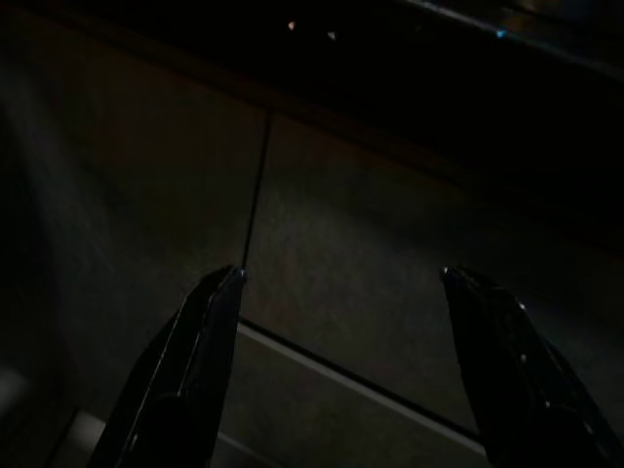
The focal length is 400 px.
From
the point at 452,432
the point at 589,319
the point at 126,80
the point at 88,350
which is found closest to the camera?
the point at 589,319

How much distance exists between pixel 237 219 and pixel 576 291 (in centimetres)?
18.2

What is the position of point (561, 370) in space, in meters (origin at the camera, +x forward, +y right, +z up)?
(0.070, 0.043, -0.024)

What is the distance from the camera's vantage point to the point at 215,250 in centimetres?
26.2

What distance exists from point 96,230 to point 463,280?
29.2 centimetres

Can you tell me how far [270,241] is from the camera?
0.24 m

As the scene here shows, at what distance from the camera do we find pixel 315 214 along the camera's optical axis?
0.22m

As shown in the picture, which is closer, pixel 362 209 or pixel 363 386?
pixel 362 209

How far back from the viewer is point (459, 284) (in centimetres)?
9.9

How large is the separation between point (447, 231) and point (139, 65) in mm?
183

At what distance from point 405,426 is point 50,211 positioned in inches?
12.51

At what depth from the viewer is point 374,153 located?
187mm

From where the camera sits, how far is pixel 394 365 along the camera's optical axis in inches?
9.98

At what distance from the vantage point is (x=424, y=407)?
263mm

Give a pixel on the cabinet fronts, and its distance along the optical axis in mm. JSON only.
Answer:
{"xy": [341, 235], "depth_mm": 217}

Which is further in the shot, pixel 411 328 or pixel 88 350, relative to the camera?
pixel 88 350

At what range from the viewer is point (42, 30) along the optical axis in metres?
0.23

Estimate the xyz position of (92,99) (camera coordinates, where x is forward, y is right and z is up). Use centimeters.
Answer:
(23.7, -13.6, 8.0)
